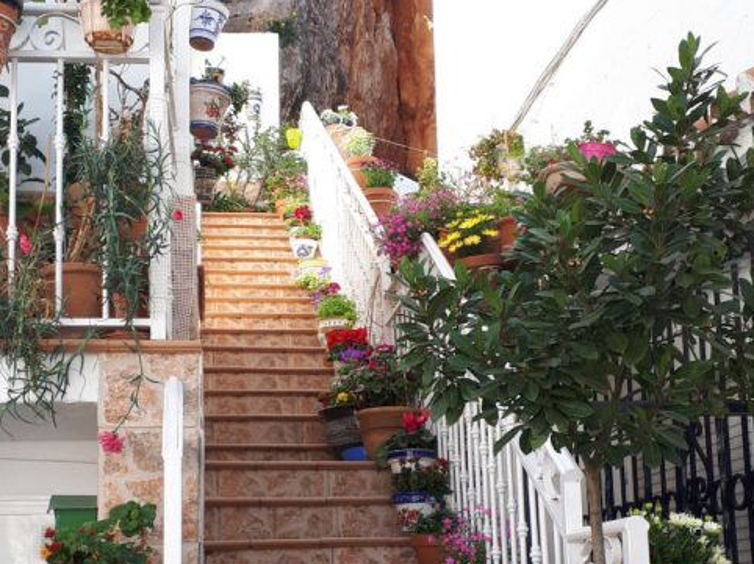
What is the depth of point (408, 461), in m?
5.24
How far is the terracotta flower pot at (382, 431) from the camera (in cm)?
574.6
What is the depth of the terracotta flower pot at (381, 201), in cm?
835.2
